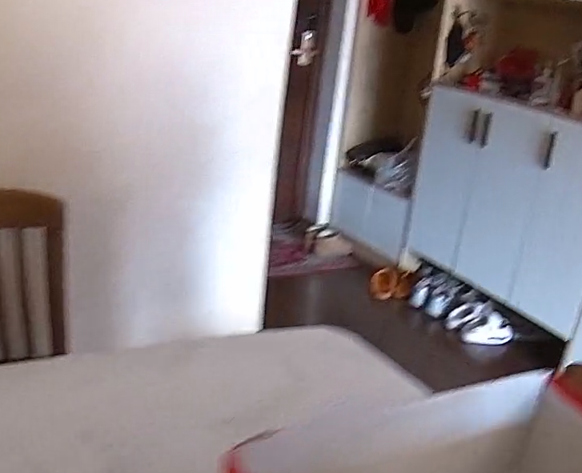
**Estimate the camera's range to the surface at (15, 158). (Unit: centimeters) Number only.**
112.5

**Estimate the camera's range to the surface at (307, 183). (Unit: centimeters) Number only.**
340.5

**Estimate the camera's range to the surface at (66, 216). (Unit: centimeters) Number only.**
121.9

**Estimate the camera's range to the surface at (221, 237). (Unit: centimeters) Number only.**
144.3

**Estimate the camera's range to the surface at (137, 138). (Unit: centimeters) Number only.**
125.1

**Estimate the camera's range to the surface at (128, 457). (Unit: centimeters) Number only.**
46.3

